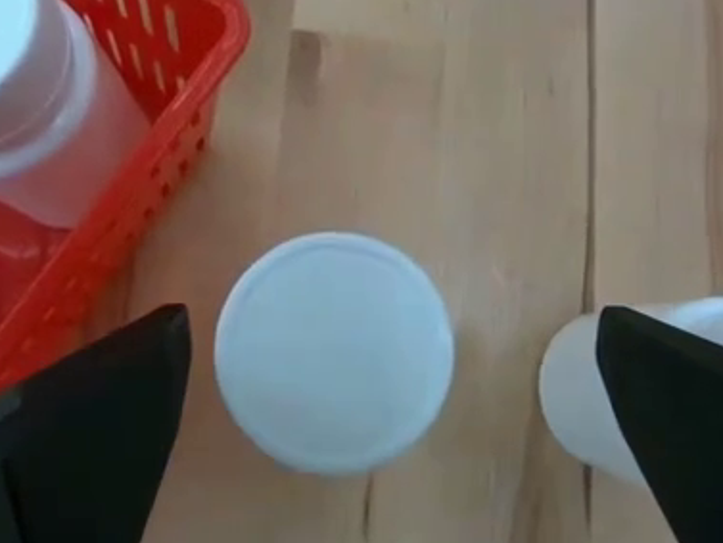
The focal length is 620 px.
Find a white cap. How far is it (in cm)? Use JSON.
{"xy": [332, 327], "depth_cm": 9.2}
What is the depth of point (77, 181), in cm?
12.7
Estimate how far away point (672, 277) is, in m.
0.17
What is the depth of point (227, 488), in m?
0.15
